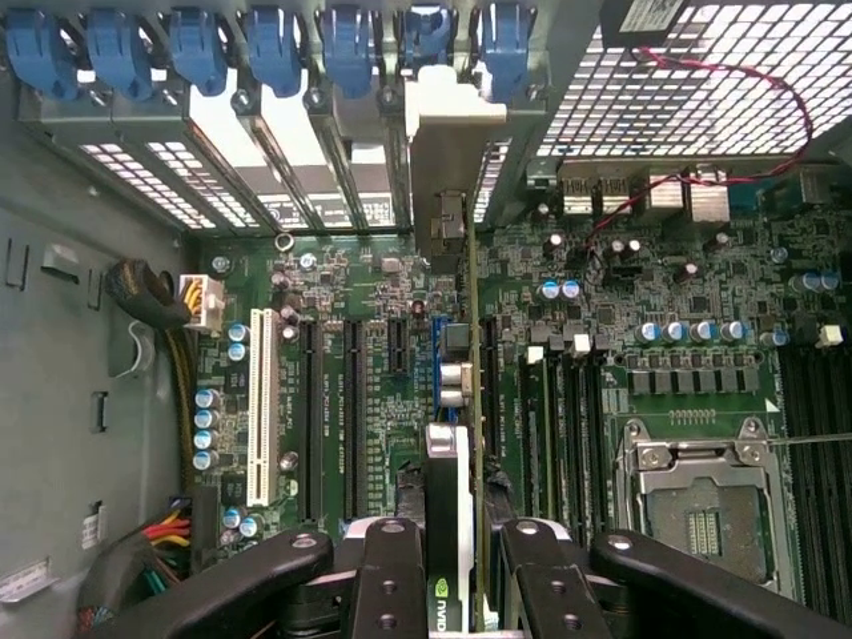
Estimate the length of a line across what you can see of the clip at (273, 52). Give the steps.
Physical span ≈ 1.5 cm
Edge pixels: (250, 56), (298, 49)
Apparent span = √((298 − 250)² + (56 − 49)²) = 49 px
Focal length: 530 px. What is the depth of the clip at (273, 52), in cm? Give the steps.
Depth = focal length × physical span / apparent span = 530 × 1.5 / 49 = 16.2 cm
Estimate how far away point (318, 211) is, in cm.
25.8
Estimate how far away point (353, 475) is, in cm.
27.0
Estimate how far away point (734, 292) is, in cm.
28.6
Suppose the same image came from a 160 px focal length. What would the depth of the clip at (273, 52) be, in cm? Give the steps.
Depth = focal length × physical span / apparent span = 160 × 1.5 / 49 = 4.9 cm
